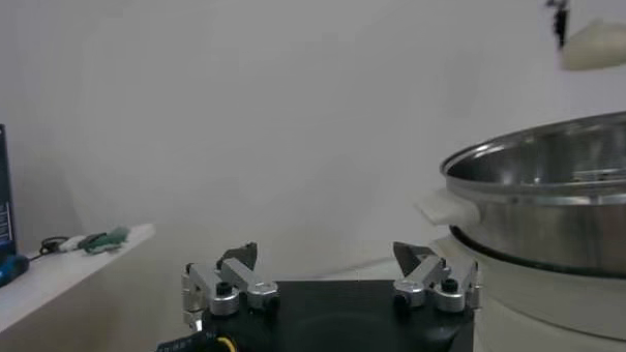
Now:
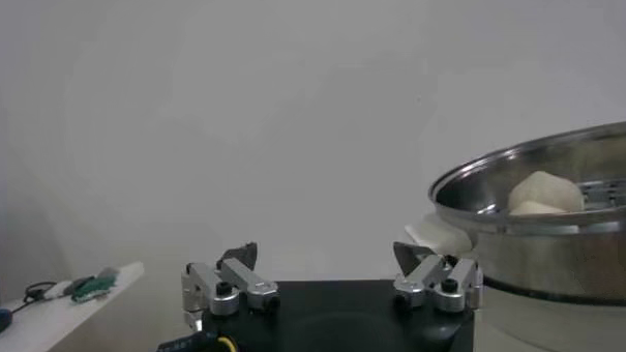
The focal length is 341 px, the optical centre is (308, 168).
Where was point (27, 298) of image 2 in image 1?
[43, 249]
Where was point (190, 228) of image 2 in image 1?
[201, 194]
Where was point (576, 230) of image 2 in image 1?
[589, 201]
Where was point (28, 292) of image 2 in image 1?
[44, 244]
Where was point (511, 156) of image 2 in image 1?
[529, 138]
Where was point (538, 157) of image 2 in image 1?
[557, 140]
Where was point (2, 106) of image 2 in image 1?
[23, 63]
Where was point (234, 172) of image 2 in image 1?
[246, 141]
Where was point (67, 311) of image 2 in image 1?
[80, 261]
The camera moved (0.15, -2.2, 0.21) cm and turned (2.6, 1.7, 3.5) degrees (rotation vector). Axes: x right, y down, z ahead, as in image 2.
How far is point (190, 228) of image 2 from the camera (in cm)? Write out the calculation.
In image 1: (201, 194)
Lens distortion: small
Without the rotation = (201, 194) rotated by (-2.6, -1.7, -3.5) degrees = (192, 217)
Shift in y = 217 - 228 = -11 px
Pixels from centre = 217 - 168 = 49 px
Depth = (focal length * move down - pixels from centre * move ahead) / shift = (341 * (-2.2) - 49 * 0.21) / (-11) = (-750.2 - 10.29) / (-11) = -760.49 / (-11) = 69.1 cm
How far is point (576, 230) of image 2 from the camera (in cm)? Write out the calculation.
In image 1: (589, 201)
Lens distortion: small
Without the rotation = (589, 201) rotated by (-2.6, -1.7, -3.5) degrees = (575, 199)
Shift in y = 199 - 230 = -31 px
Pixels from centre = 199 - 168 = 31 px
Depth = (focal length * move down - pixels from centre * move ahead) / shift = (341 * (-2.2) - 31 * 0.21) / (-31) = (-750.2 - 6.51) / (-31) = -756.71 / (-31) = 24.4 cm
